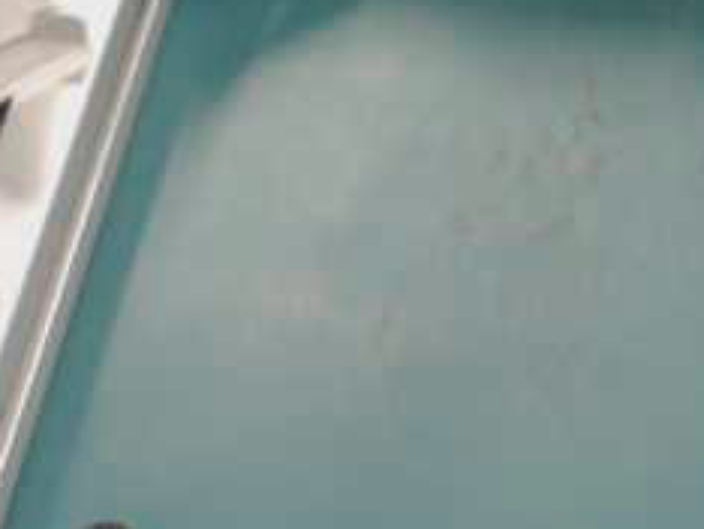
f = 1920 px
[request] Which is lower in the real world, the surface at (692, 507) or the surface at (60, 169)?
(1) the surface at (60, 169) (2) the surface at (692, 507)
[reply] (2)
